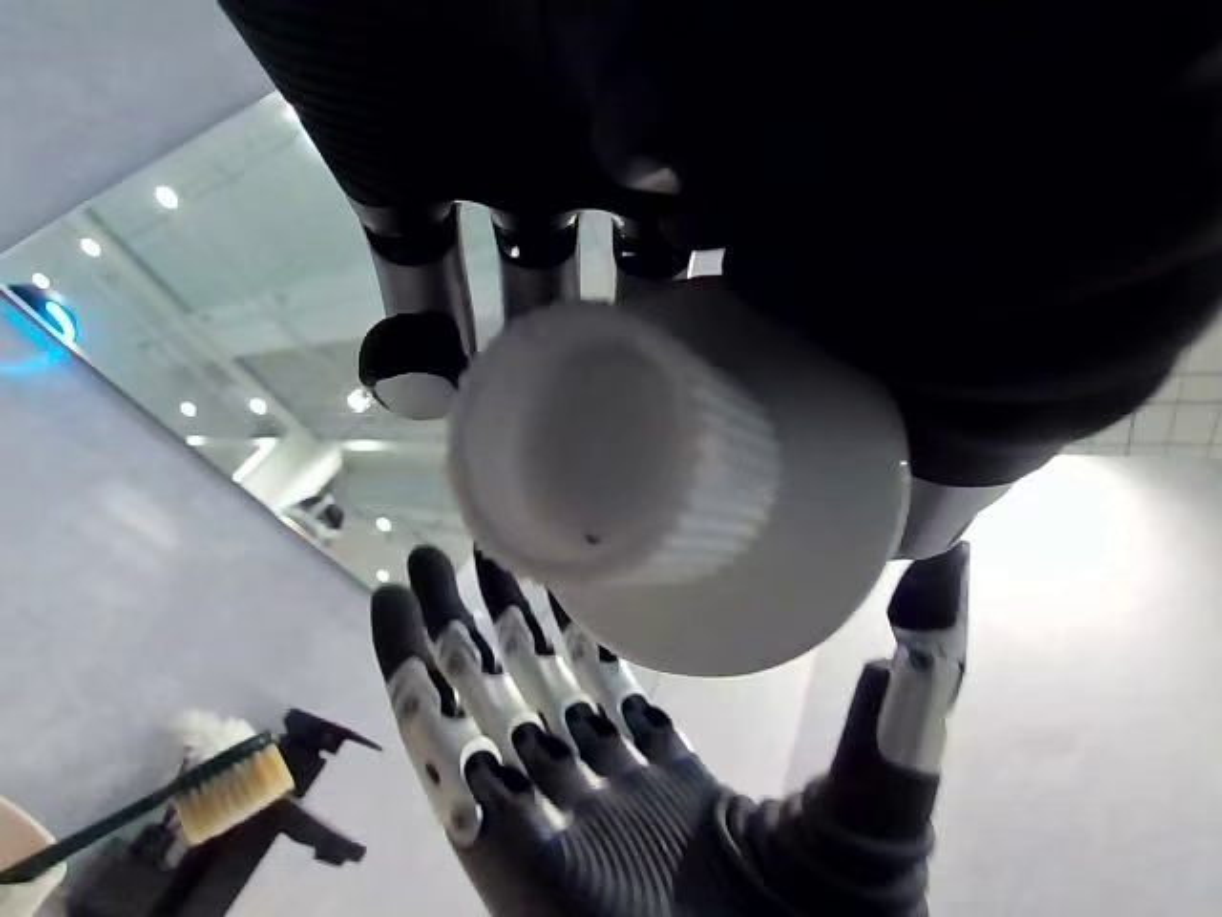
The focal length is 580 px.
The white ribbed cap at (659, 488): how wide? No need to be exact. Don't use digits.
four centimetres
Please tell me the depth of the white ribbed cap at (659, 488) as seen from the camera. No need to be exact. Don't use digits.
six centimetres
